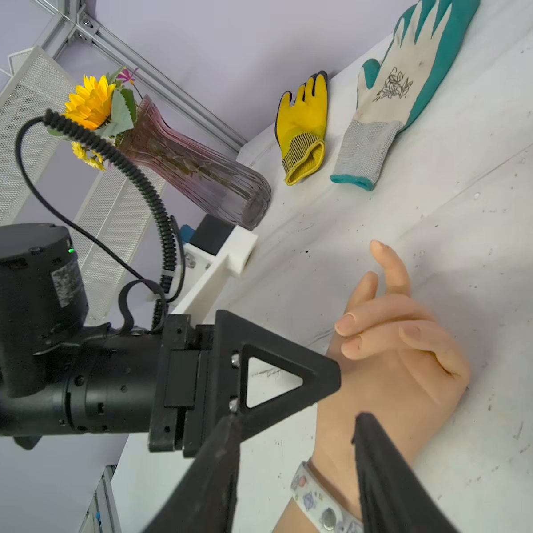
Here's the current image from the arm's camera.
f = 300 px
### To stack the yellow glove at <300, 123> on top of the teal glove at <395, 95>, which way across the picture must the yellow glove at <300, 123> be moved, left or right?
right

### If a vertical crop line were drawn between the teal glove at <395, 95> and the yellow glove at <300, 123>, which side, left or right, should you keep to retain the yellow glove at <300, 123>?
left

